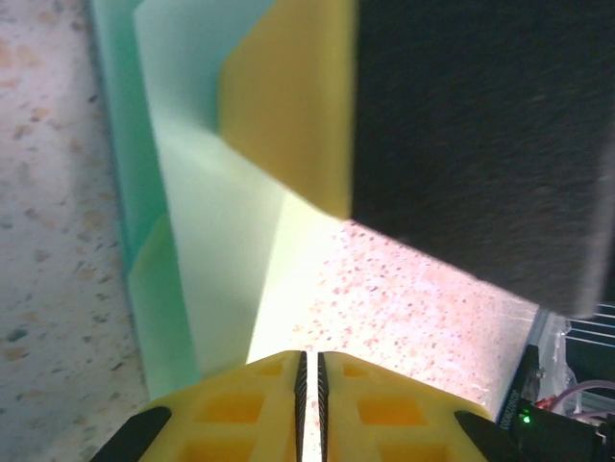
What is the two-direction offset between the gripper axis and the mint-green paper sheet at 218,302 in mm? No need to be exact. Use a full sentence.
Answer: The horizontal and vertical correction to target the mint-green paper sheet at 218,302 is 27 mm to the left and 6 mm up.
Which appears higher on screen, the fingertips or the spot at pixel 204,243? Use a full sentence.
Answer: The spot at pixel 204,243 is higher in the 2D image.
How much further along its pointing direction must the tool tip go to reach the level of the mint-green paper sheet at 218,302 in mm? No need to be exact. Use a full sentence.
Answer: The mint-green paper sheet at 218,302 lies ahead of the gripper tips, along the gripper axis, by 18 mm.
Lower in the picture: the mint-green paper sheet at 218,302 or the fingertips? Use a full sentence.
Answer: In the picture, the fingertips appear lower than the mint-green paper sheet at 218,302.
